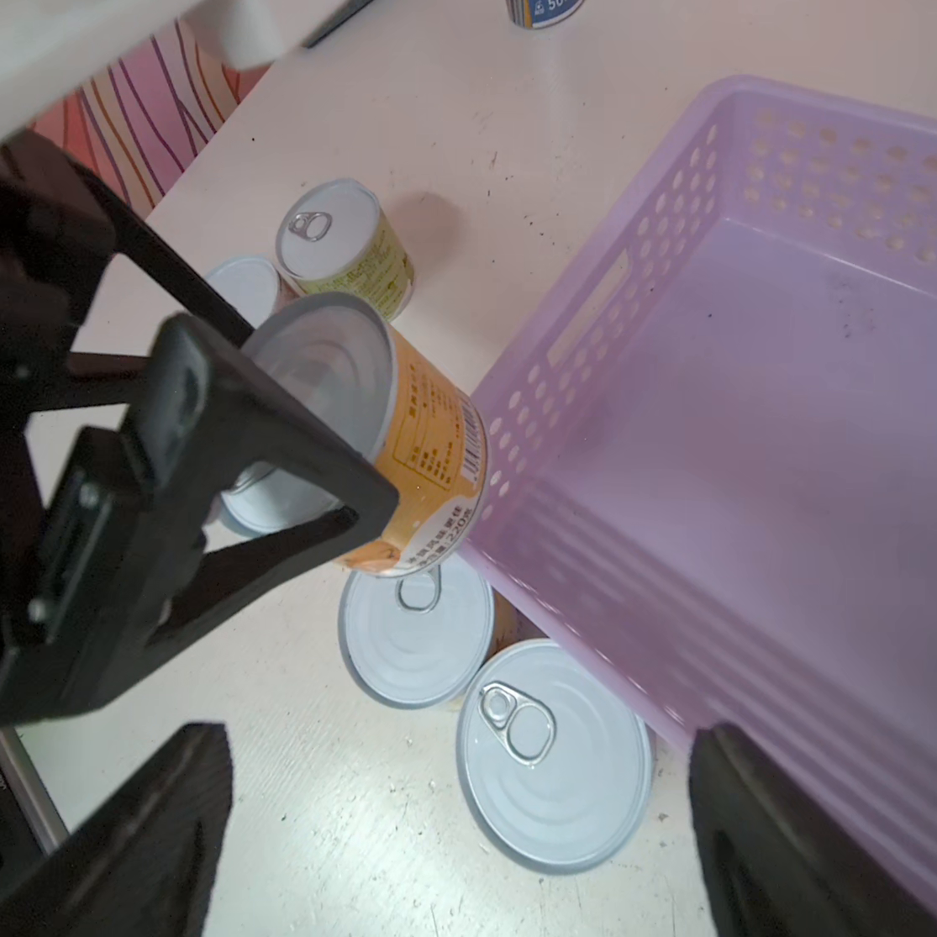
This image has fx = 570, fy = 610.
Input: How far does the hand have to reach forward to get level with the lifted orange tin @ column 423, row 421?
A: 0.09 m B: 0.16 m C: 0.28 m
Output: A: 0.09 m
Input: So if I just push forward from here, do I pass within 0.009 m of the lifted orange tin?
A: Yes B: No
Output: B: No
